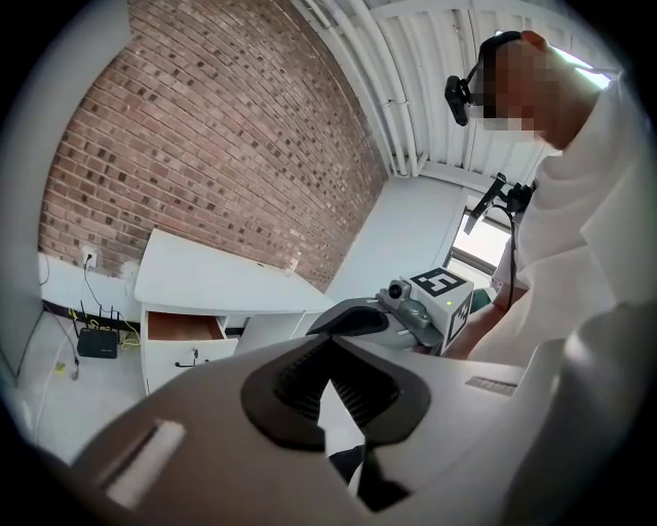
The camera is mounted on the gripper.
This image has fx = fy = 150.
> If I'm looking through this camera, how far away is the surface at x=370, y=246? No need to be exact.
about 2.04 m
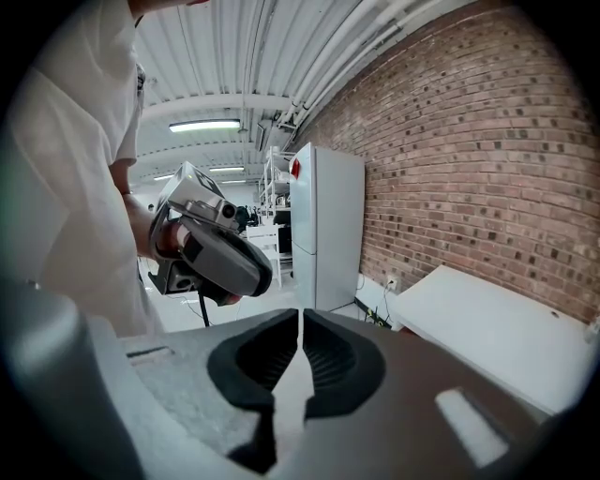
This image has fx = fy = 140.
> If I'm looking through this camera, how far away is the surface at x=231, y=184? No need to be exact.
about 4.90 m
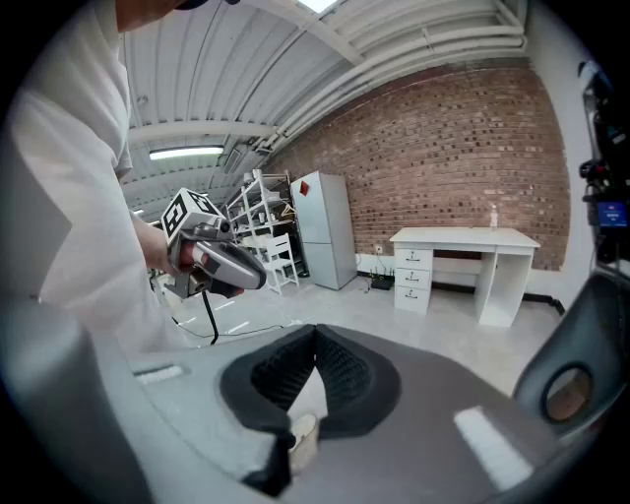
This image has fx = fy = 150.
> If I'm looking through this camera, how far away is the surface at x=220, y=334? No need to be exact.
about 1.46 m
